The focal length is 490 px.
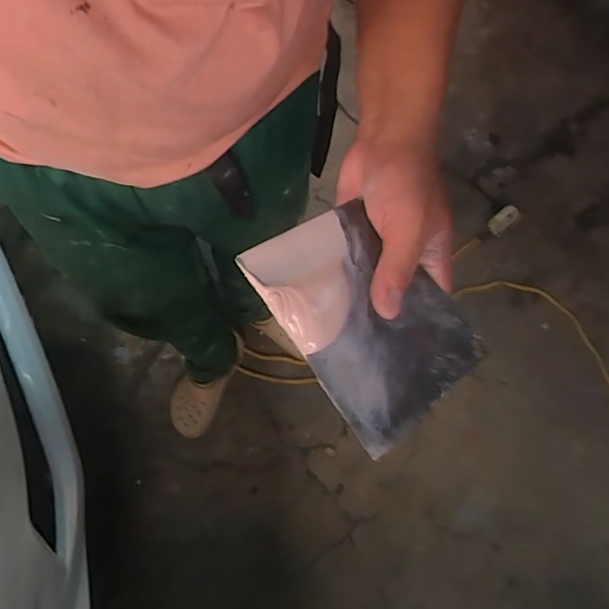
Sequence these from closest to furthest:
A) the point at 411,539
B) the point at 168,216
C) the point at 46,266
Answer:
1. the point at 168,216
2. the point at 411,539
3. the point at 46,266

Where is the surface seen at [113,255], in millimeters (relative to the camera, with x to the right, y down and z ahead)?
(-224, -58, 573)

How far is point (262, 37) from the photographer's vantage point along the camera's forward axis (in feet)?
1.02

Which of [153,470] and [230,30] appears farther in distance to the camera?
[153,470]

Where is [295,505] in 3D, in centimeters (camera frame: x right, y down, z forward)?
(-2.2, 50.6, 123.5)

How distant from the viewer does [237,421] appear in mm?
1230

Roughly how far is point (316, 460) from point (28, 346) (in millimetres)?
726

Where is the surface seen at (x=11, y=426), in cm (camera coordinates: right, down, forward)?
(-46.1, 19.3, 77.0)

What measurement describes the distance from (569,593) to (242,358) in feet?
3.25

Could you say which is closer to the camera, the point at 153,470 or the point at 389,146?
the point at 389,146

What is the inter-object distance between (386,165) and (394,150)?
0.01m

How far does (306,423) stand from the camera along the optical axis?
130.9 centimetres

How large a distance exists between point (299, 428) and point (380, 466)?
0.777ft

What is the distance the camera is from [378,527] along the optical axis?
121.1 centimetres

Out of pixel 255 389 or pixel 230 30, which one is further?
pixel 255 389

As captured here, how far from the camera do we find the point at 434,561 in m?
1.18

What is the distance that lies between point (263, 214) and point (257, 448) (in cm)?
82.0

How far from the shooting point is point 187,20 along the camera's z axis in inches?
10.66

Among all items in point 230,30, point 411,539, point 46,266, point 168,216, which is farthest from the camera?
point 46,266

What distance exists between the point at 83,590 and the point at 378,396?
0.93 metres

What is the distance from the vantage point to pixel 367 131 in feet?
1.05

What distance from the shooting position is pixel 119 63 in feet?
0.84

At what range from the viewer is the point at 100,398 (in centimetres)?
127.3
